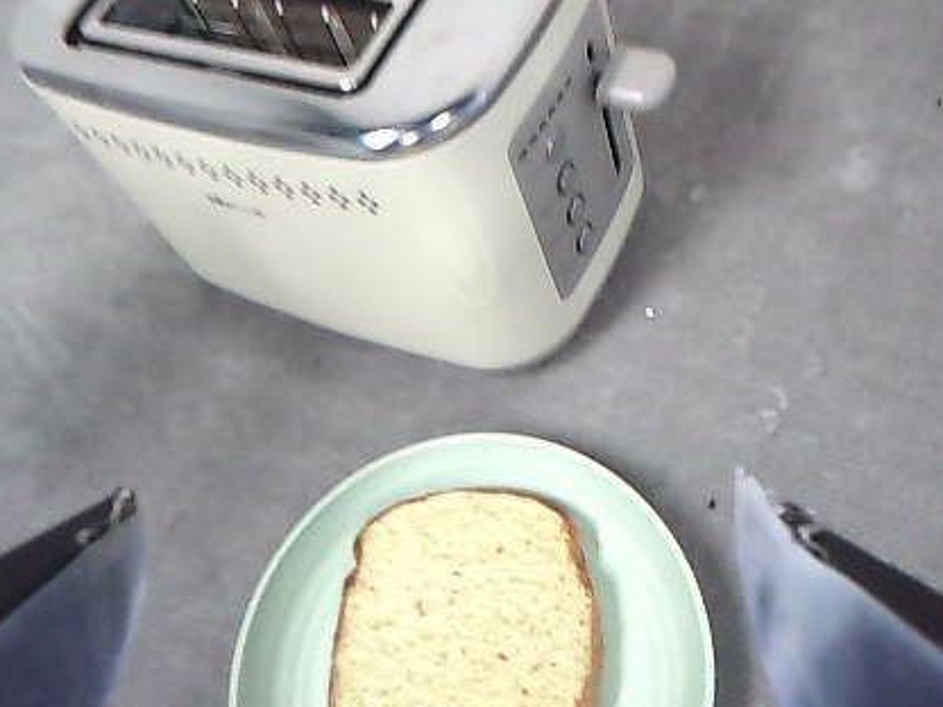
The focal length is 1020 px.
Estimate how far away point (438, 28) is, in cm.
38.0
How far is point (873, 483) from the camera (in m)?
0.426
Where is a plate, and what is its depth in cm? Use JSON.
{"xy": [658, 676], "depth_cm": 40.4}
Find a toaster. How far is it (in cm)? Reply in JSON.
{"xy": [395, 159], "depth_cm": 36.5}
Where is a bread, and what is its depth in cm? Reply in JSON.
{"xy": [465, 646], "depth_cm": 41.5}
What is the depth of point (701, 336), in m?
0.487
